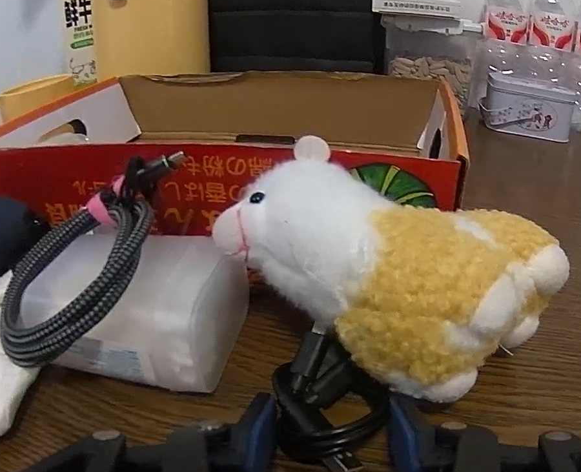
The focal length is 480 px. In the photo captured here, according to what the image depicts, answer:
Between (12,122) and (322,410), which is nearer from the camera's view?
(322,410)

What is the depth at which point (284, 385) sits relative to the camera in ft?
0.488

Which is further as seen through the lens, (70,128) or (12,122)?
(70,128)

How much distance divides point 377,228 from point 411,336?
0.121 feet

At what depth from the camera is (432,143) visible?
1.134 feet

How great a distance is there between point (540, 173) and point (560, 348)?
0.857 ft

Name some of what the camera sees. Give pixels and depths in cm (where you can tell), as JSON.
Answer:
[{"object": "plush alpaca", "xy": [396, 277], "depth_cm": 14.2}, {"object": "black coiled cable", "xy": [324, 406]}, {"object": "open red cardboard box", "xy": [215, 186], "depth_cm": 23.8}]

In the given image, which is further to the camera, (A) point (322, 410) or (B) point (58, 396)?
(B) point (58, 396)

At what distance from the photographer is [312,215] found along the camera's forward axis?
0.549 feet

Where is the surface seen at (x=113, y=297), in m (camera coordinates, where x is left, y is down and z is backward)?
(0.064, 0.021, -0.165)

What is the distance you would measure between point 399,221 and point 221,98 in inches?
13.48

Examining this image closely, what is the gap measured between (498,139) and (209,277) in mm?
428

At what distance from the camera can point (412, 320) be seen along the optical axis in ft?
0.455

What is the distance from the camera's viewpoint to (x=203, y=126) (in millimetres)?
472

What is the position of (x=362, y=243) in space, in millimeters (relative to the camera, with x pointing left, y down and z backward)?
(-23, 2, -152)

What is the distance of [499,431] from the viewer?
158mm

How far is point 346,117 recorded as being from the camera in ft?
1.422

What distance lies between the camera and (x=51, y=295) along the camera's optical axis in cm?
17.9
